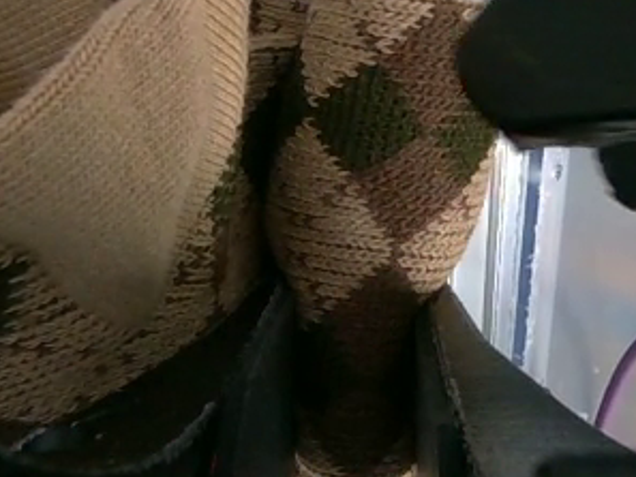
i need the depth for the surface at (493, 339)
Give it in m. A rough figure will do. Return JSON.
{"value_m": 0.26}
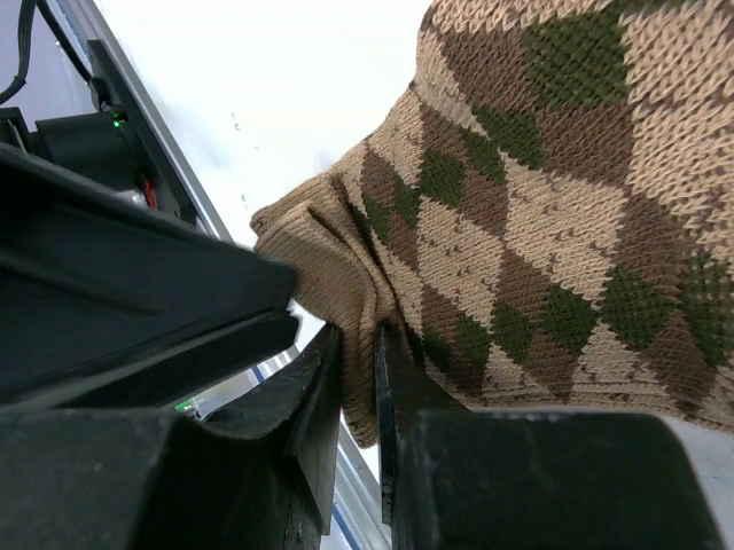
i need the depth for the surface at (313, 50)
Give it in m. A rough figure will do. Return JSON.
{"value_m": 0.14}
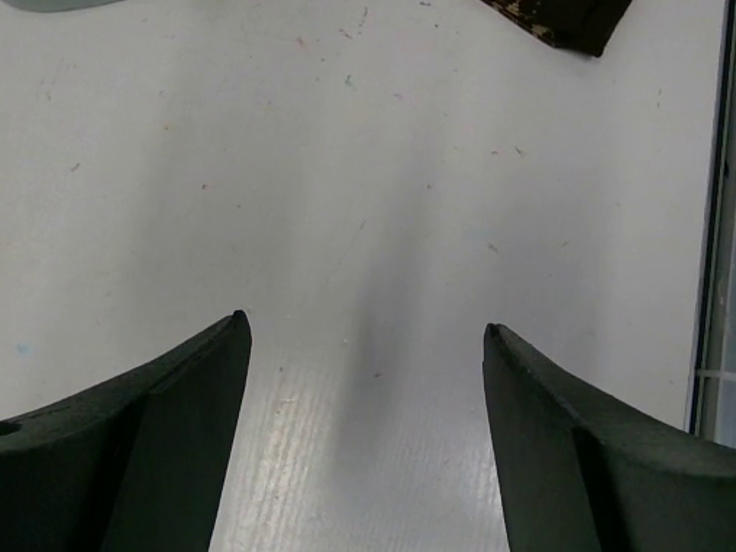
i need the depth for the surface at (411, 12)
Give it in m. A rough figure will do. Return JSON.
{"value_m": 0.34}
